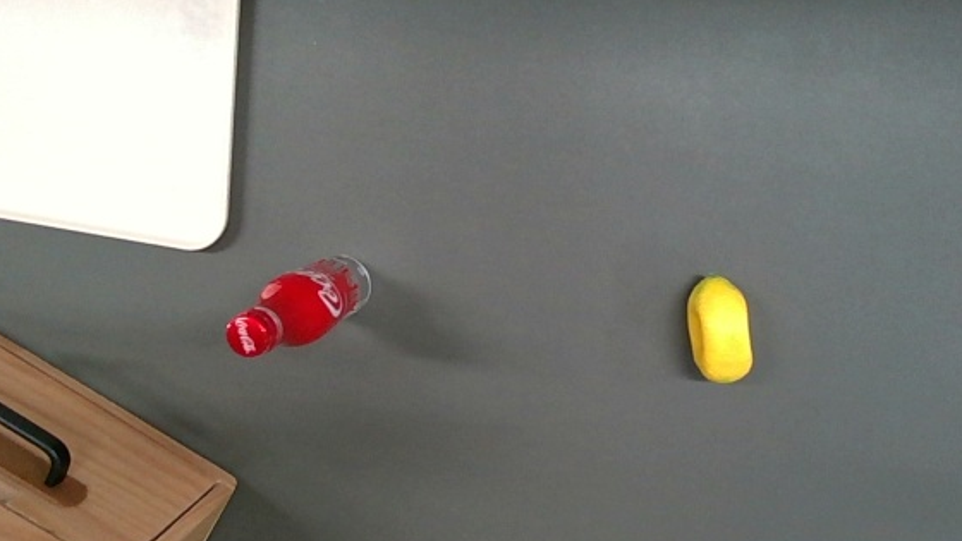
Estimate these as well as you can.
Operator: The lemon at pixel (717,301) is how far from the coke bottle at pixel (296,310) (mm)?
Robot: 309 millimeters
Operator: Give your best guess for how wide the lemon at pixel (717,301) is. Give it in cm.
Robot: 4.3 centimeters
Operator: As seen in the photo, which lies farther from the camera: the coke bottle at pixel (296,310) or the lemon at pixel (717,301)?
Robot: the lemon
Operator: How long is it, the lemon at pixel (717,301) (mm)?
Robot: 83 millimeters
